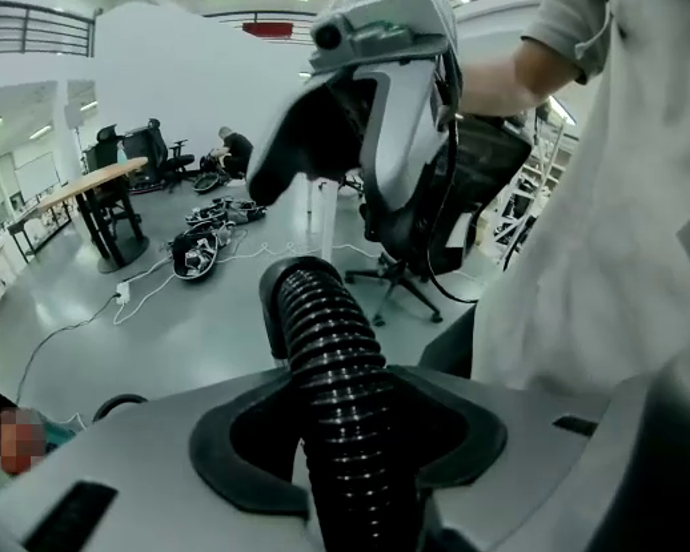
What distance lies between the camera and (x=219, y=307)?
1109 millimetres

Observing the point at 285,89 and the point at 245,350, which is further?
the point at 285,89

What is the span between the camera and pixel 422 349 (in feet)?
3.48

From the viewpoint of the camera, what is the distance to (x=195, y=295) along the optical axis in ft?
3.75

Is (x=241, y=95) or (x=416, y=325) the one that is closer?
(x=416, y=325)

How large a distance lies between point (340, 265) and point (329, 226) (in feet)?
1.38

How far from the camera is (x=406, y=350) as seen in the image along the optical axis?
1.05 meters

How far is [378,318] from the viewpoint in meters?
1.14

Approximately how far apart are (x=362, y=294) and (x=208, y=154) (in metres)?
3.69

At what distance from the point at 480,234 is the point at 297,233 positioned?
2090 millimetres

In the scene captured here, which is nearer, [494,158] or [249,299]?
[494,158]

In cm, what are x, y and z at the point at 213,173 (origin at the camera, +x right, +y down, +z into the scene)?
(-213.5, -165.2, 269.4)

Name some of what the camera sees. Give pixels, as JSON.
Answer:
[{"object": "hose", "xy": [327, 331]}]

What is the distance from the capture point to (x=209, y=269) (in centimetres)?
133.7

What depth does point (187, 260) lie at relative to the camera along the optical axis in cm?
116.0

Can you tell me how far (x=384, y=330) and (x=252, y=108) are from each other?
3986mm

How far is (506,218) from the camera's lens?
1946 mm

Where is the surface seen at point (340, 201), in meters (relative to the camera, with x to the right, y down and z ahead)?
(-0.062, -0.990, 2.553)
